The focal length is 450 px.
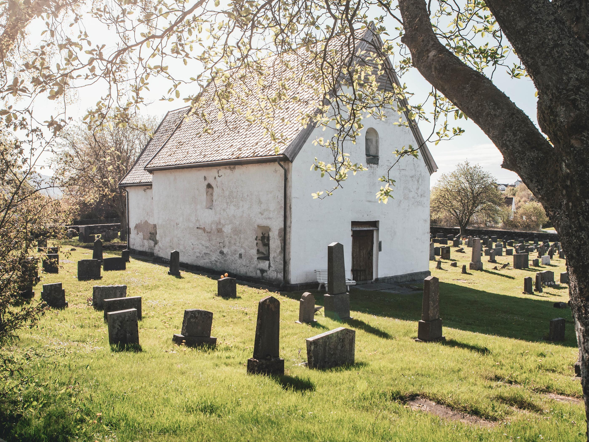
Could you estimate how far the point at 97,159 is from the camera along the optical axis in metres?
32.5

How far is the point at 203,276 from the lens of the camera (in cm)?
1760

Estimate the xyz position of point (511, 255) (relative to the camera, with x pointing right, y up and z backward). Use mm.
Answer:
(14647, -2344, -31305)

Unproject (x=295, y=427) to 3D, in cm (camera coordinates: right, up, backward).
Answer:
(0, -212, -468)

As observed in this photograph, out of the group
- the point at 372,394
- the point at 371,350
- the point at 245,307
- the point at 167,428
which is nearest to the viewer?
the point at 167,428

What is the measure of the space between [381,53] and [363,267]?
1194 centimetres

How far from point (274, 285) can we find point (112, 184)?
22.8m

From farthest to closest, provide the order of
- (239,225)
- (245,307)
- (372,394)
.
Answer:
(239,225), (245,307), (372,394)

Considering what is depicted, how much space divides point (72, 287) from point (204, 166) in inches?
289

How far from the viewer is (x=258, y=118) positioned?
24.8 feet

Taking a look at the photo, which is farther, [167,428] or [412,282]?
[412,282]

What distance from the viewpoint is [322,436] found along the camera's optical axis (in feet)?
14.8

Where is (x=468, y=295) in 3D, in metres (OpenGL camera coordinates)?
(6.53, -2.79, -17.31)

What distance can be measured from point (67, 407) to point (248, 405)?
6.46 feet

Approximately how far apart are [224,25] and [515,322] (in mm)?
11272

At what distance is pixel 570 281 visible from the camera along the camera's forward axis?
2.94 m

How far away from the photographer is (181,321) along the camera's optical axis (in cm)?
994

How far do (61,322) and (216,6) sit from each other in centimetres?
694

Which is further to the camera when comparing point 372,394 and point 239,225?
point 239,225

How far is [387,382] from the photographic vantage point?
21.1ft

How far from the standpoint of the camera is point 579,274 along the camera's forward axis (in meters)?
2.80

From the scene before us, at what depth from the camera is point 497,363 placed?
7953 mm

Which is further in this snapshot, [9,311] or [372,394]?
[372,394]
